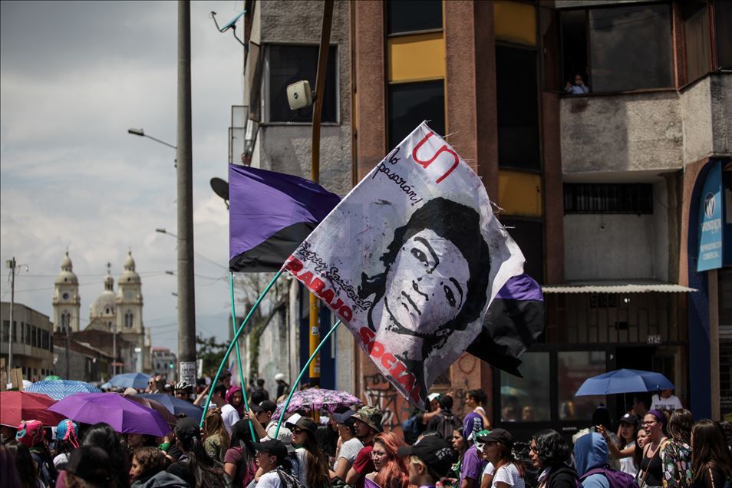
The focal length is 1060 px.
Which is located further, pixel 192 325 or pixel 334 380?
pixel 334 380

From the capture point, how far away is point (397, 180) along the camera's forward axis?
845 cm

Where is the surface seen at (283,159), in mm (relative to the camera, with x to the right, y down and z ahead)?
(-1650, -1696, 21250)

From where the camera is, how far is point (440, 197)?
8445 mm

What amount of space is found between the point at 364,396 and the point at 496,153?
5297mm

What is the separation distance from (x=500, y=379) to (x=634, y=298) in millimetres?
3426

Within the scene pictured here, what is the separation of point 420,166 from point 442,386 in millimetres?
11839

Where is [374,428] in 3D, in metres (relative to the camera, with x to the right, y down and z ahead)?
(0.08, 1.73, 9.94)

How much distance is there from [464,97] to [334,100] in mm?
2969

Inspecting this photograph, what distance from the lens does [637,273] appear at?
2203 centimetres

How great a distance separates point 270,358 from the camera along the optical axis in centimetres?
4266

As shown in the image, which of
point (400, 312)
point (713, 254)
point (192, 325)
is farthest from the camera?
point (713, 254)

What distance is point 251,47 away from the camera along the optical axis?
2498 cm

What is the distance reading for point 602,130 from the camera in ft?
70.6

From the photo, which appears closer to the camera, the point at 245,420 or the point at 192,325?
the point at 245,420

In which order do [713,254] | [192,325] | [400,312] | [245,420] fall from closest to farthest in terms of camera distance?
[400,312], [245,420], [192,325], [713,254]

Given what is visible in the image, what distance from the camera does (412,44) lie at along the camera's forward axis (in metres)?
20.6

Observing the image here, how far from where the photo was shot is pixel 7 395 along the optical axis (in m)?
10.9

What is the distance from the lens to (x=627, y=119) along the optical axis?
21406 millimetres

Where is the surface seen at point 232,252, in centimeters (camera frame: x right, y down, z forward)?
(-124, 7, 984)

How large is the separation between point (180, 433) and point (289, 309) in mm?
24232

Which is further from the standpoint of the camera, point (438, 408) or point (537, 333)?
point (438, 408)

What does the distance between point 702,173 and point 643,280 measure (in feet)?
8.98
